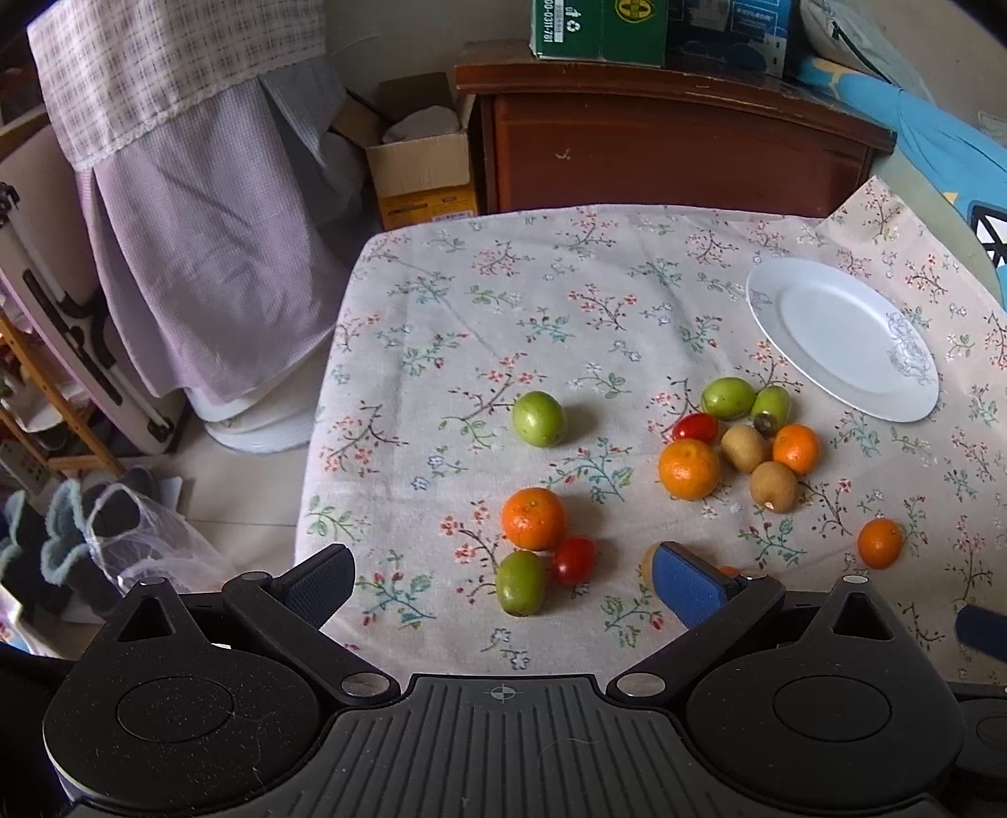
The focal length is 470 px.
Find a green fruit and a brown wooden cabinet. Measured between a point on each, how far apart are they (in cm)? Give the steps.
Green fruit: at (520, 581), depth ≈ 20.4 cm
Brown wooden cabinet: at (661, 145), depth ≈ 38.0 cm
Difference in the image plane ≈ 37.9 cm
Depth difference = 38.0 - 20.4 = 17.6 cm
Total distance = √(difference in the image plane² + depth difference²) = √(37.9² + 17.6²) = 41.8 cm
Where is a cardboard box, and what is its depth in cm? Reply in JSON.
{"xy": [421, 169], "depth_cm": 50.3}
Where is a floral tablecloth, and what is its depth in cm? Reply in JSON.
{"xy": [440, 302], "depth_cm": 36.3}
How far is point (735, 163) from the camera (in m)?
0.389
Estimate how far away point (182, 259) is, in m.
0.427
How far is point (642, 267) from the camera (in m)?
0.384
